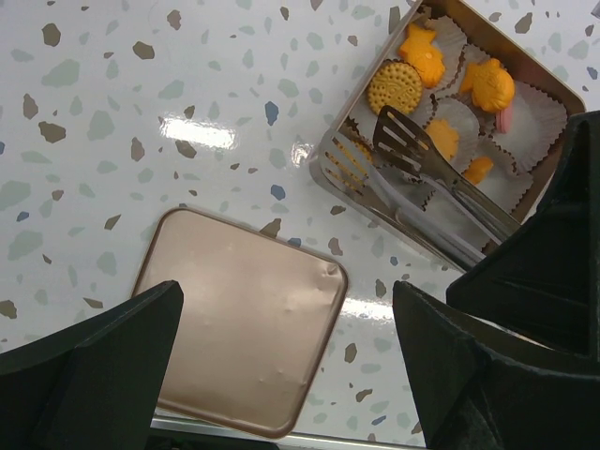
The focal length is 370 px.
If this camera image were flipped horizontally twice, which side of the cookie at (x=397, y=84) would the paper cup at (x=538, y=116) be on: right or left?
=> right
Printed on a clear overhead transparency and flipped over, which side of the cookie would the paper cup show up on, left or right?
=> left
